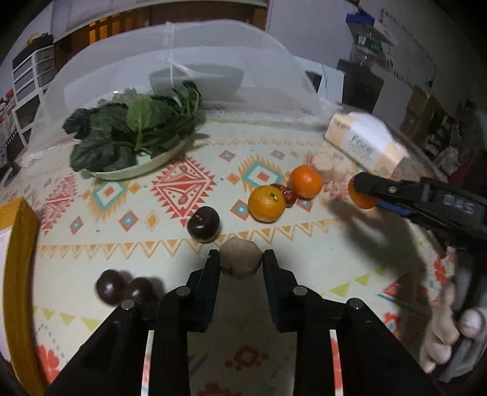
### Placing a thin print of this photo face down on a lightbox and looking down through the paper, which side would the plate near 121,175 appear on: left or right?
right

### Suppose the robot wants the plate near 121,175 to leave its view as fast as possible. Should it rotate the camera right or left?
right

